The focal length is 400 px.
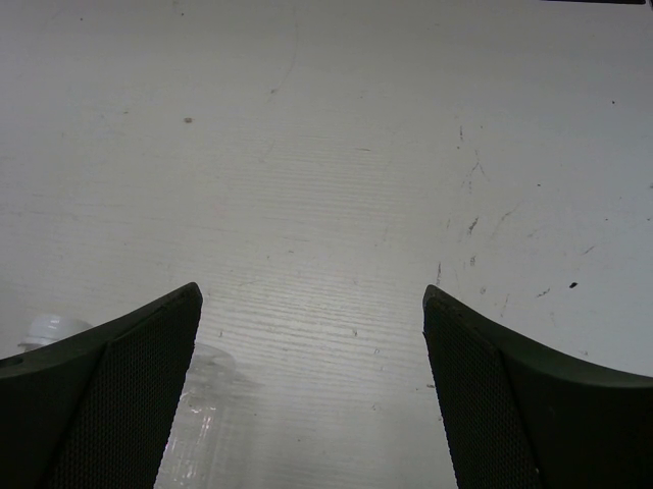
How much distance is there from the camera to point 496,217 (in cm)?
27.1

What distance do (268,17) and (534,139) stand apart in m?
0.263

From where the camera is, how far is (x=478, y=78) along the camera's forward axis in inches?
12.98

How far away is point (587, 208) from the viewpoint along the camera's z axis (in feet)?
0.890

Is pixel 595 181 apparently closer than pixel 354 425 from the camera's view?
No

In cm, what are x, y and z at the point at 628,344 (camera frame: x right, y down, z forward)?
(17.5, 5.5, 23.0)

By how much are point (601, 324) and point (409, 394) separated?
0.124 metres

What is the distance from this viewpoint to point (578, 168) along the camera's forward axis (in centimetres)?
28.6

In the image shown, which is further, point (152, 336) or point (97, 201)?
point (97, 201)

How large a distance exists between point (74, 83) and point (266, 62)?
0.554ft

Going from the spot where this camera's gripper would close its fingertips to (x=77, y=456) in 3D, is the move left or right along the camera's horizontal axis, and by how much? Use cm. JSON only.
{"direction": "left", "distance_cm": 4.3}

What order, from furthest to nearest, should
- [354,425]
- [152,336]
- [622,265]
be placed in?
1. [622,265]
2. [354,425]
3. [152,336]

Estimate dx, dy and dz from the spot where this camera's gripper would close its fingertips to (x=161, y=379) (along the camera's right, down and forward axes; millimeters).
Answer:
(-42, 21, -33)

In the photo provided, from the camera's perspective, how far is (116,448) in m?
0.092

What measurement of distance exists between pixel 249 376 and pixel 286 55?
274 millimetres

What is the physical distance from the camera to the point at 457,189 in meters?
0.281

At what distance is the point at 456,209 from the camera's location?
275 mm

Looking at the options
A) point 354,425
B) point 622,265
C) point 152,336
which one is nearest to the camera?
point 152,336

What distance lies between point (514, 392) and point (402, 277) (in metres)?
0.180

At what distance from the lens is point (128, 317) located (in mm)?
108

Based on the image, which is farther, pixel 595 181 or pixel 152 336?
pixel 595 181

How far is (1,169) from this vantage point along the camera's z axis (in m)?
0.306

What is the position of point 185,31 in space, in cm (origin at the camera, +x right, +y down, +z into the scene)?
(-13.3, -20.7, 37.2)

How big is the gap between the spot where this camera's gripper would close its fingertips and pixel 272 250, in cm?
12.1

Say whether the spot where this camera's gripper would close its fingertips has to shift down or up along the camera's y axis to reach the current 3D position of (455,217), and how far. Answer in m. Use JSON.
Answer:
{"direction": "up", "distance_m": 0.039}

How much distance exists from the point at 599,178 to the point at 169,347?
30.1 centimetres

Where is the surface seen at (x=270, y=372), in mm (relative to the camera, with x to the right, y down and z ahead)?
(-32, 70, 231)
